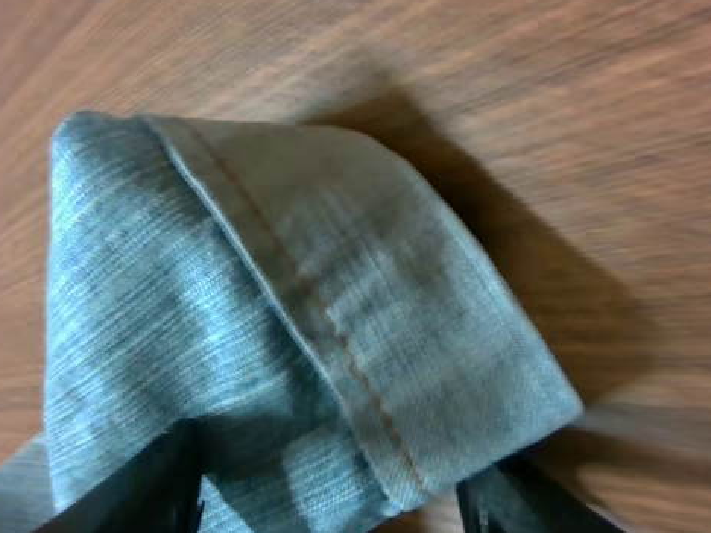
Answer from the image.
[INFO] the denim near [280, 302] side-to-side offset from the gripper axis: Left by 0.009 m.
[INFO] vertical error from the tool axis to the denim near [280, 302], wrist view: Up by 0.034 m.
